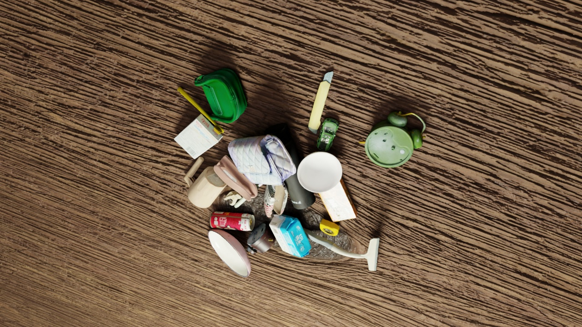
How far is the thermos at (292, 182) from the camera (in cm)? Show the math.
Edges: (275, 124), (306, 208)
True size across the line of sight ~ 24.7 cm
Size in the image = sqrt((306 - 275)**2 + (208 - 124)**2) = 90 px
Focal length ~ 420 px
Distance = focal length * true size / size in the image = 420 * 24.7 / 90 = 115.3 cm
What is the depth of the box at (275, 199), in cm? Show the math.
Edges: (269, 185), (269, 218)
True size across the line of sight ~ 9.6 cm
Size in the image = 218 - 185 = 33 px
Distance = focal length * true size / size in the image = 420 * 9.6 / 33 = 122.2 cm
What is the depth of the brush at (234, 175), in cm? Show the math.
Edges: (219, 161), (253, 198)
True size across the line of sight ~ 14.5 cm
Size in the image = sqrt((253 - 219)**2 + (198 - 161)**2) = 50 px
Distance = focal length * true size / size in the image = 420 * 14.5 / 50 = 121.8 cm
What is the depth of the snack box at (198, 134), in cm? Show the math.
Edges: (184, 150), (212, 124)
True size across the line of sight ~ 10.6 cm
Size in the image = sqrt((212 - 184)**2 + (150 - 124)**2) = 38 px
Distance = focal length * true size / size in the image = 420 * 10.6 / 38 = 117.2 cm
